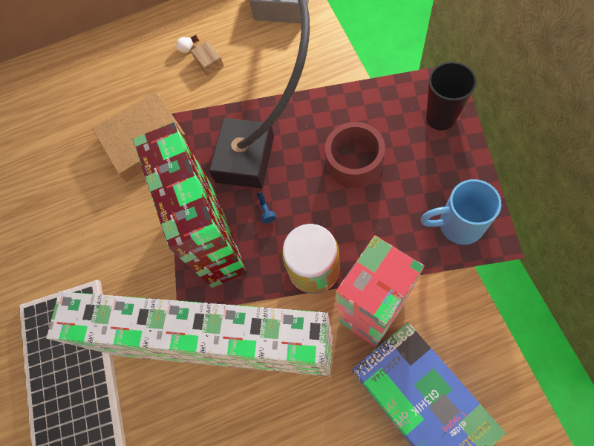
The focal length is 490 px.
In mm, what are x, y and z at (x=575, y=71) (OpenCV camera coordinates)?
(511, -277, 898)

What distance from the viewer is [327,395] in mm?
697

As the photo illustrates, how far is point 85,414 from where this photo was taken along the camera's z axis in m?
0.706

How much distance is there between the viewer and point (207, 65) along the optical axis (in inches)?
35.27

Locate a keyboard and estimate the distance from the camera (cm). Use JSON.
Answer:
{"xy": [67, 383], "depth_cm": 72.4}

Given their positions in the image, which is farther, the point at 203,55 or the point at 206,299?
the point at 203,55

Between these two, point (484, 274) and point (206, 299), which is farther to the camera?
point (484, 274)

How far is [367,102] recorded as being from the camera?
0.862 meters

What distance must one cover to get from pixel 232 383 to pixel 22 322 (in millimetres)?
346

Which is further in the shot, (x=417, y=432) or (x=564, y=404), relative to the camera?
(x=564, y=404)

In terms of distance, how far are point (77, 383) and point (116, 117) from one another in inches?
17.57

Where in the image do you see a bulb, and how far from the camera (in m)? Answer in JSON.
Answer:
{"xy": [186, 43], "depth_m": 0.921}

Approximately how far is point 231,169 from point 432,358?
0.413 meters

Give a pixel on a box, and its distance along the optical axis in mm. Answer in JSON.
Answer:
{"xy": [195, 332], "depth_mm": 547}

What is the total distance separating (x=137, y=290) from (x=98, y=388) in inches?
6.04

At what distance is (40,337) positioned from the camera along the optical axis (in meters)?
0.750

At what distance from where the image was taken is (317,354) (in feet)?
1.725

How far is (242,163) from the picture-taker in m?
0.790

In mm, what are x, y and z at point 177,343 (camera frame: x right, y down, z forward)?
(-133, 133, 545)

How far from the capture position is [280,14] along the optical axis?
3.036 feet
